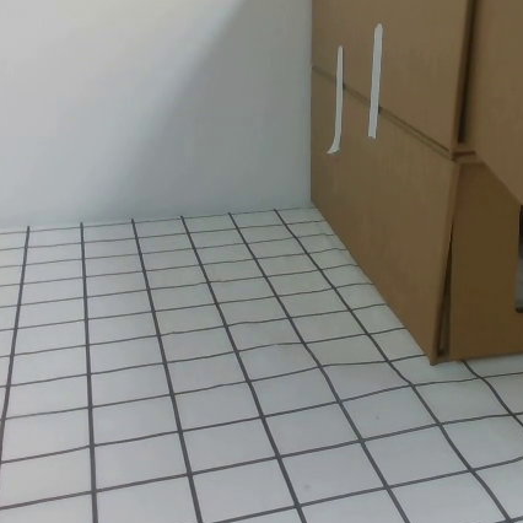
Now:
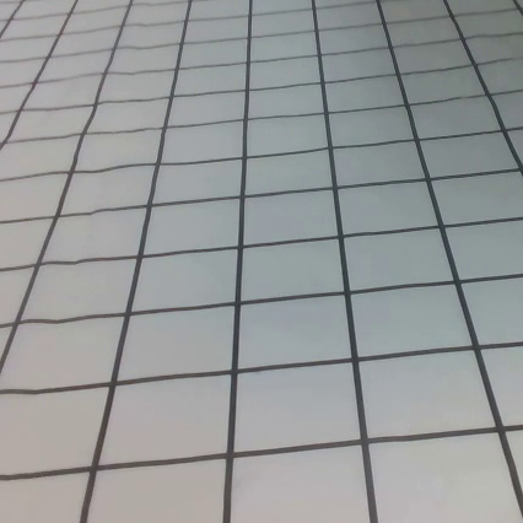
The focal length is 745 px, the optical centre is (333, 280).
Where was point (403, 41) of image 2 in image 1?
[171, 328]
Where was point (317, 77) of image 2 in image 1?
[83, 369]
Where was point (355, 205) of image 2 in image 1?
[113, 509]
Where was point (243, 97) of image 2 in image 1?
[3, 394]
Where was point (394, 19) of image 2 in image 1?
[163, 306]
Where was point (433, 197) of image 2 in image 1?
[194, 493]
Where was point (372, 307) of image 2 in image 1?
out of view
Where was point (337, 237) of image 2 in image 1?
out of view
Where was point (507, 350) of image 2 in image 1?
out of view
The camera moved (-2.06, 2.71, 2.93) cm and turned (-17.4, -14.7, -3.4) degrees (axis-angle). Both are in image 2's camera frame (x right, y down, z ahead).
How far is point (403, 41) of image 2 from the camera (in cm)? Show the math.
Same point in image 1: (171, 328)
Lens distortion: small
With the camera's turn undone = (171, 328) rotated by (17.4, 14.7, 3.4) degrees = (368, 94)
Shift in y = 94 - 41 = 53 px
Pixels from centre = 94 - 280 = -186 px
Depth = (focal length * move down - pixels from centre * move ahead) / shift = (745 * 2.71 - (-186) * 2.93) / 53 = (2018.95 - (-544.98)) / 53 = 2563.93 / 53 = 48.4 cm
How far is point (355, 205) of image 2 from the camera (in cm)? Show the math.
Same point in image 1: (113, 509)
Lens distortion: small
With the camera's turn undone = (113, 509) rotated by (17.4, 14.7, 3.4) degrees = (311, 264)
Shift in y = 264 - 205 = 59 px
Pixels from centre = 264 - 280 = -16 px
Depth = (focal length * move down - pixels from centre * move ahead) / shift = (745 * 2.71 - (-16) * 2.93) / 59 = (2018.95 - (-46.88)) / 59 = 2065.83 / 59 = 35.0 cm
